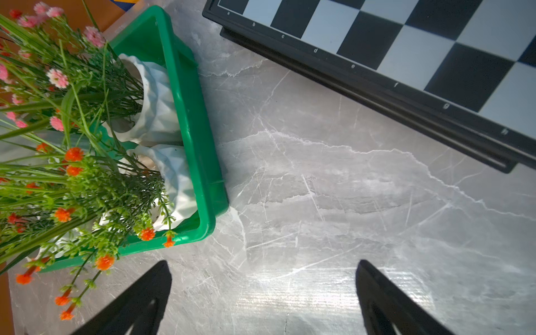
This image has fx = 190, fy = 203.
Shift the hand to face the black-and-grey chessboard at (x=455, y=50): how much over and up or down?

0.136 m to the right and 0.095 m up

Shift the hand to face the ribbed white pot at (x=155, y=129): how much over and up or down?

0.117 m to the left and 0.028 m up

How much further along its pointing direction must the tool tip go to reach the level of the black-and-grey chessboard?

0.091 m

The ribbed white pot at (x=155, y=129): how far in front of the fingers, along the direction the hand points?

0.134 m

